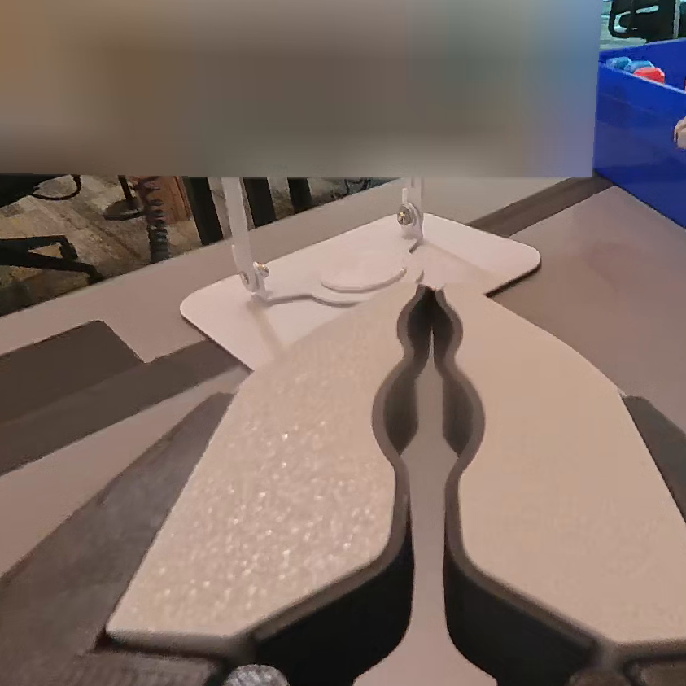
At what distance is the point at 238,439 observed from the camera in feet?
0.294

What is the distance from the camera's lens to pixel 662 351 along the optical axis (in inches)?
13.55

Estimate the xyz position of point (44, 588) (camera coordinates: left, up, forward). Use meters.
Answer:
(0.030, -0.025, 0.072)

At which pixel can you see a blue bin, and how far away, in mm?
[670,164], 464 mm

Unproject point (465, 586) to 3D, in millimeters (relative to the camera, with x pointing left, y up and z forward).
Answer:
(-13, -26, 69)

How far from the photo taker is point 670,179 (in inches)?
18.50

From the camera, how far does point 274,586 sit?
0.229 feet

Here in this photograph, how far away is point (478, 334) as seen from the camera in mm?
107

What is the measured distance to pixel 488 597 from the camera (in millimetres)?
67

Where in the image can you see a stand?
(467, 257)

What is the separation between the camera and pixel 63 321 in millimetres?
501

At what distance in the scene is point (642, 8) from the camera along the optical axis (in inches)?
128.94
